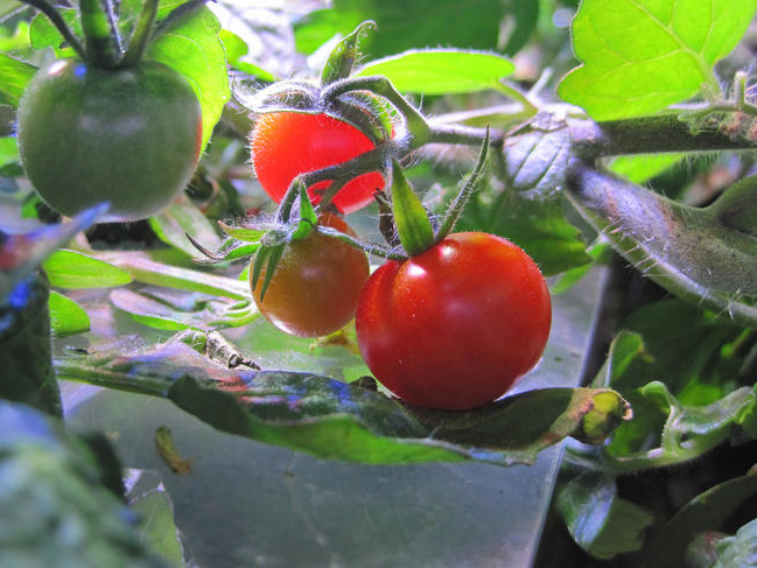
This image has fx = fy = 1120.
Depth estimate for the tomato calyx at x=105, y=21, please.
14.0 cm
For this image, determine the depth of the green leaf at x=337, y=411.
15.7 cm
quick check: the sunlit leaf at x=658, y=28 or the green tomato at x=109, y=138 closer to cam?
The green tomato
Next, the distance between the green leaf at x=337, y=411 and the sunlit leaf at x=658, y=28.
8.8 cm
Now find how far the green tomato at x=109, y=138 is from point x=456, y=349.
6.1 cm
